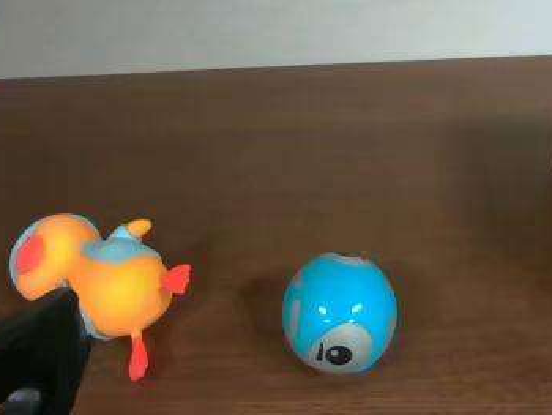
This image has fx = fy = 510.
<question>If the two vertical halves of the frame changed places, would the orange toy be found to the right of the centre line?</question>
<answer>Yes.</answer>
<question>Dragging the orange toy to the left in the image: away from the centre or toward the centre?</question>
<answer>Away from the centre.</answer>
